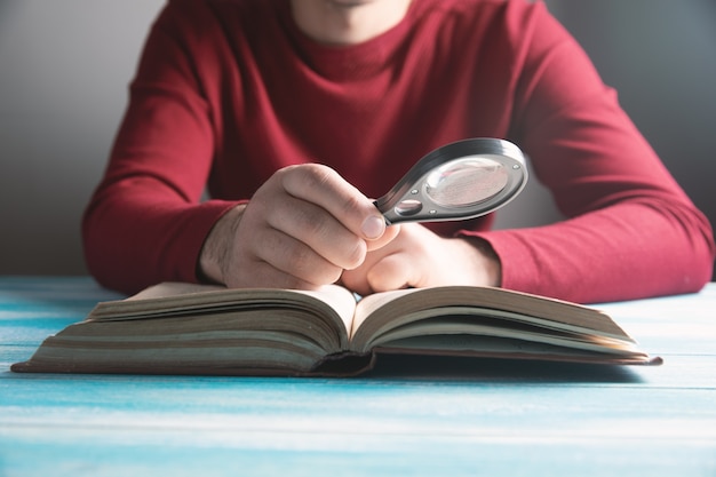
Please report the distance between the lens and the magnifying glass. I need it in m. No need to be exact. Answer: 0.76 metres
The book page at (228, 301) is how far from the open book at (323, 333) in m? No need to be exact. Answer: 0.06 metres
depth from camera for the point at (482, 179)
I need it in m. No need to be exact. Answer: 0.77 metres
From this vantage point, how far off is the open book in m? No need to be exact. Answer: 0.72 metres
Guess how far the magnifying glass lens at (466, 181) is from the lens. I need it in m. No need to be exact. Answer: 0.77 metres
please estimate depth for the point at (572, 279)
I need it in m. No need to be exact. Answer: 1.00 metres
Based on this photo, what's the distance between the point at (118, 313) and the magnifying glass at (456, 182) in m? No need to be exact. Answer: 0.22 metres
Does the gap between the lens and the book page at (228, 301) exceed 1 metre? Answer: No
